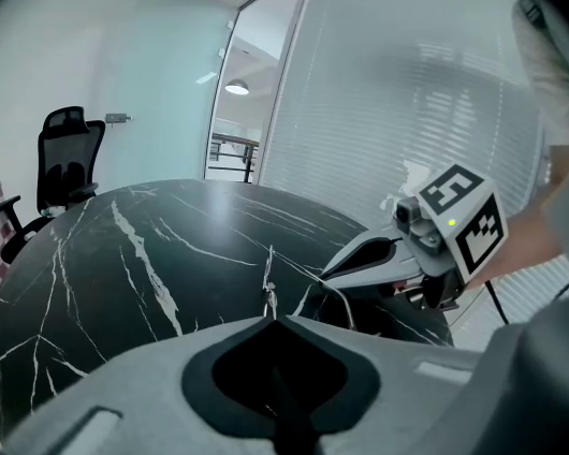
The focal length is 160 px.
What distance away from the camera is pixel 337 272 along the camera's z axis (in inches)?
7.04

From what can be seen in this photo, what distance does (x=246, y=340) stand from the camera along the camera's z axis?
0.227 feet

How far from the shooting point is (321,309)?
0.557ft

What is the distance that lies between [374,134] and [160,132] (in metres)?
1.545

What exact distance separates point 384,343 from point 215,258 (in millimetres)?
201

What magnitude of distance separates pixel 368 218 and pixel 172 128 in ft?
5.332

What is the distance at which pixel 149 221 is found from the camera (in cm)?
23.3

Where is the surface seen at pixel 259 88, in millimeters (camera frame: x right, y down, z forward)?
(-431, -2571, 2482)

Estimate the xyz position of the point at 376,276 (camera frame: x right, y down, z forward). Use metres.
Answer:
(0.087, 0.045, 0.139)

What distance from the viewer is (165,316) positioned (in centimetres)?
11.2

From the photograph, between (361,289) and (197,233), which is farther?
(197,233)

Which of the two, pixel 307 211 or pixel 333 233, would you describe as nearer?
pixel 333 233

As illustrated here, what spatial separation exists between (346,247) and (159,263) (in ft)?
0.773

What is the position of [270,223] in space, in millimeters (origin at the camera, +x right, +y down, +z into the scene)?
(-31, -8, 345)

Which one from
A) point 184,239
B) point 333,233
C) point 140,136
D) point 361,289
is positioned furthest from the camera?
point 140,136

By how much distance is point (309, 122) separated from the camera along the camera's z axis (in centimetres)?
67.1

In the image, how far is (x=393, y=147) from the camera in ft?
1.566

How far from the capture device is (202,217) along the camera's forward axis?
29.5 centimetres

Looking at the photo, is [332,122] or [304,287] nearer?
[304,287]

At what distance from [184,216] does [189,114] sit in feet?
4.896

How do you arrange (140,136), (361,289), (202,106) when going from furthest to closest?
(202,106), (140,136), (361,289)

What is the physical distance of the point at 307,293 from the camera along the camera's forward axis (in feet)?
0.616

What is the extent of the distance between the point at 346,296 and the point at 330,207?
50.3 cm
